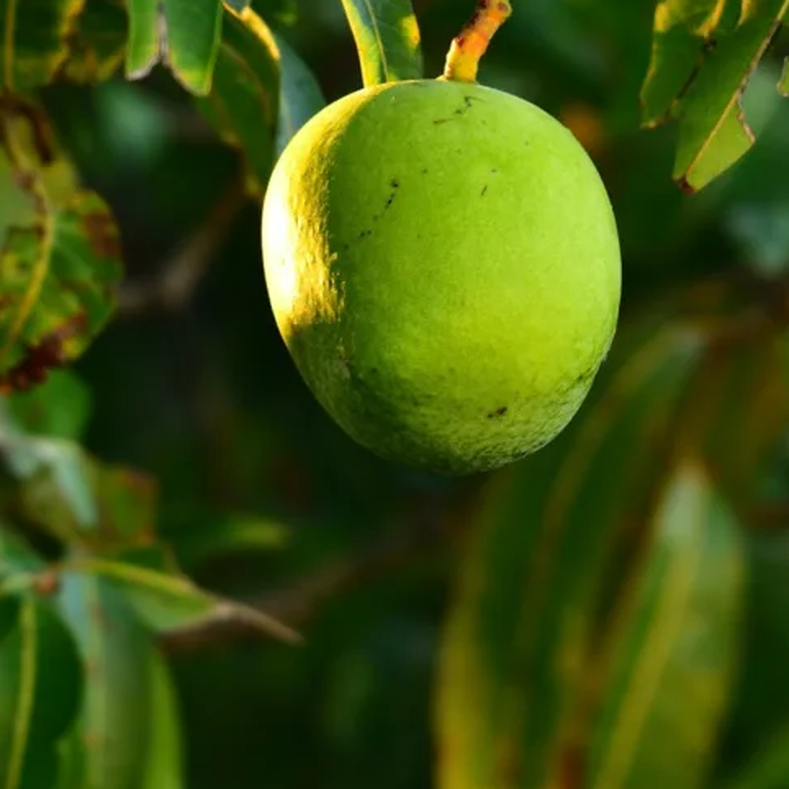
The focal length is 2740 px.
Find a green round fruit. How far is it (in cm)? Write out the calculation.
Pixel: (442, 272)
Opposite edges: (382, 87), (506, 462)
Span in pixels = √((506 - 382)² + (462 - 87)²) = 395 px
Physical span ≈ 9.5 cm
Depth = focal length × physical span / span in pixels = 2740 × 9.5 / 395 = 65.9 cm
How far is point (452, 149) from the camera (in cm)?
65.6
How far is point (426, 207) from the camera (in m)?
0.653
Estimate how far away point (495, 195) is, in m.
0.656
